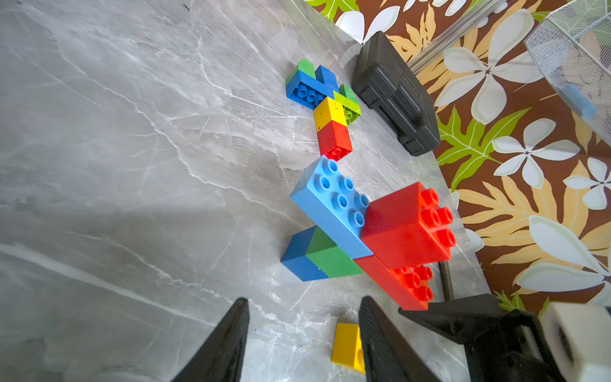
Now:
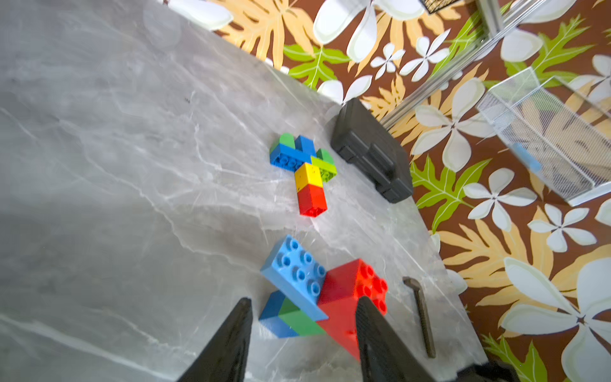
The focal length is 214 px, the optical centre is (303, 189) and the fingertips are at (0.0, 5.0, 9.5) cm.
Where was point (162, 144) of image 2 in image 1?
[158, 54]
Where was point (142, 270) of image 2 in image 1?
[145, 197]
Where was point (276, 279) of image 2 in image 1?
[311, 206]
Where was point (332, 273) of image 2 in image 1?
[375, 205]
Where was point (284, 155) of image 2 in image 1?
[304, 85]
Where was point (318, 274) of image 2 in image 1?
[361, 204]
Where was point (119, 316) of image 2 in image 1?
[121, 246]
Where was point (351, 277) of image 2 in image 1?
[407, 203]
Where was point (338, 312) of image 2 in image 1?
[384, 247]
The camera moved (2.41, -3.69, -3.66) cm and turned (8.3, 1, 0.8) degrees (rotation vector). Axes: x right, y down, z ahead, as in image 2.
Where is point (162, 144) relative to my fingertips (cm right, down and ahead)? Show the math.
In image 1: (158, 54)
Lens distortion: small, but non-square pixels can throw off triangulation
Depth ≈ 25.1 cm
Right of the camera ≈ -16.6 cm
Down from the camera ≈ -4.9 cm
Offset = (right, down, depth) - fingertips = (-16.6, -4.9, 25.1) - (0.0, 5.0, 9.5) = (-16.6, -9.9, 15.6) cm
If I closed now, would that point be between the fingertips? no
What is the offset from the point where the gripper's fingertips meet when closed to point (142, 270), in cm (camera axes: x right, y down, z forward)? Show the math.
In image 1: (145, 197)
Lens distortion: small, but non-square pixels can throw off triangulation
Depth ≈ 18.8 cm
Right of the camera ≈ -14.1 cm
Down from the camera ≈ 6.7 cm
Offset = (right, down, depth) - fingertips = (-14.1, 6.7, 18.8) - (0.0, 5.0, 9.5) = (-14.1, 1.7, 9.3) cm
If I closed now, would that point be between the fingertips? no
